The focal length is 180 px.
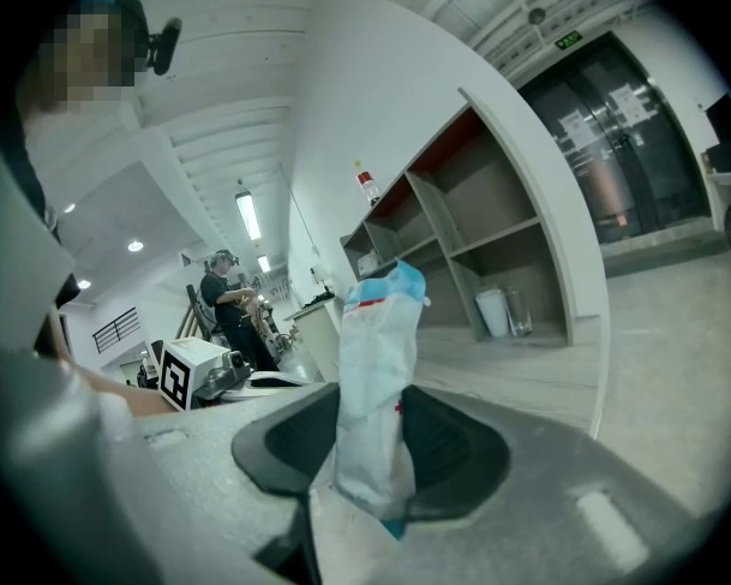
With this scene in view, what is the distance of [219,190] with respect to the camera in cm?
180.6

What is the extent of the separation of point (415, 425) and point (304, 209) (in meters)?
2.068

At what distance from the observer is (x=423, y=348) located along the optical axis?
2.028 feet

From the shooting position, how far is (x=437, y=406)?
7.2 cm

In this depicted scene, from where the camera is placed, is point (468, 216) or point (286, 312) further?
point (286, 312)

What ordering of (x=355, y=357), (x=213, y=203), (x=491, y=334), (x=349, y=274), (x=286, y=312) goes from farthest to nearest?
(x=286, y=312) > (x=213, y=203) > (x=349, y=274) > (x=491, y=334) > (x=355, y=357)

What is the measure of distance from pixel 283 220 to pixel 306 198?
1475 millimetres

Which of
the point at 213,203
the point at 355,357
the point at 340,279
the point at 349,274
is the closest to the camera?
the point at 355,357

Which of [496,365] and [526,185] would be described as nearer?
[526,185]

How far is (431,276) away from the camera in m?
0.719

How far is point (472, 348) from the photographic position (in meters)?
0.466

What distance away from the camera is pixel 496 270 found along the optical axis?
47.4 cm

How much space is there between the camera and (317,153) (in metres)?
1.089

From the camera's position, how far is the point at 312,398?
0.275 ft

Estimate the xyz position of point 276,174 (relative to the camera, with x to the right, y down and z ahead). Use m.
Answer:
(-1.233, -1.624, 2.119)

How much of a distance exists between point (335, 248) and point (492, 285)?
3.931ft

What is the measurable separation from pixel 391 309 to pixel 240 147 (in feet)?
8.196

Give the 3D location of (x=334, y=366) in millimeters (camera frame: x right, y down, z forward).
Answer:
(-247, 586, 1358)

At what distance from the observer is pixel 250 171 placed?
183.1 centimetres

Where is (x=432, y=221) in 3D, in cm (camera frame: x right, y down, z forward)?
(18.6, -19.8, 46.7)

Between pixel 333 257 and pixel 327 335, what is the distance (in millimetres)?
674

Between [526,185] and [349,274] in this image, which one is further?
[349,274]

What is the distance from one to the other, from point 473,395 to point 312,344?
4.130 ft
